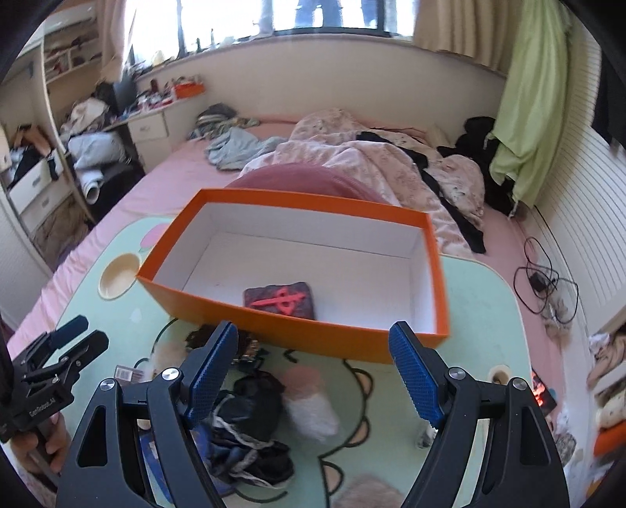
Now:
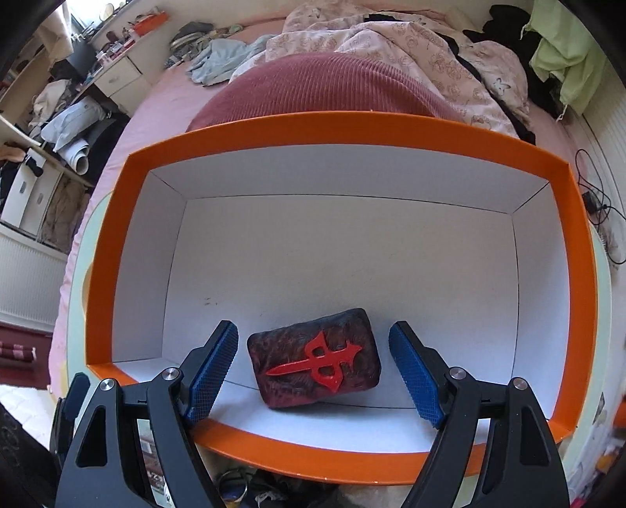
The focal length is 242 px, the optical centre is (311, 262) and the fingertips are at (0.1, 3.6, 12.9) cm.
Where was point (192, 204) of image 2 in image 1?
[219, 235]
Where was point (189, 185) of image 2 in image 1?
[224, 221]
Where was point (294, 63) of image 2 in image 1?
[294, 170]
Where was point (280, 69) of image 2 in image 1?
[287, 172]
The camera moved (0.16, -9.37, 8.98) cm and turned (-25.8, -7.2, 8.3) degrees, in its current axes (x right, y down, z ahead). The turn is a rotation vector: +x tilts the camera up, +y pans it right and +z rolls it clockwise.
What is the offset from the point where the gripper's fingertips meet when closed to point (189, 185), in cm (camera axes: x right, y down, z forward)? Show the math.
In image 1: (224, 221)
Lens distortion: too large to triangulate
Depth ≈ 13.7 cm
Right of the camera ≈ -7.9 cm
Down from the camera ≈ -5.0 cm
From the fingertips = (right, down, depth) - fingertips = (-7.9, -5.0, 13.7) - (0.1, 3.6, 12.9) = (-8.0, -8.6, 0.8) cm
Between the fingers? no
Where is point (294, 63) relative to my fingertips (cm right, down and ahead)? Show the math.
In image 1: (294, 170)
Lens distortion: too large to triangulate
Depth ≈ 16.6 cm
Right of the camera ≈ -1.5 cm
Down from the camera ≈ -18.4 cm
From the fingertips = (right, down, depth) - fingertips = (-1.5, -18.4, 16.6) - (0.1, 3.6, 12.9) = (-1.6, -22.0, 3.7) cm
Between the fingers? no
